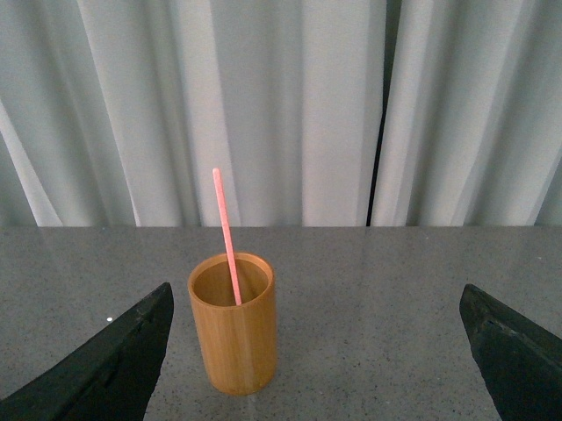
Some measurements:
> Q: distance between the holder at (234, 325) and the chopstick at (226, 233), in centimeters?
roughly 9.4 cm
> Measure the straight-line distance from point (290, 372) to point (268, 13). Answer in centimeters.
roughly 47.4 cm
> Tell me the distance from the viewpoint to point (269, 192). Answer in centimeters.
roughly 63.6 cm
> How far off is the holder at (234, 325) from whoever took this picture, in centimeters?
roughly 30.7 cm
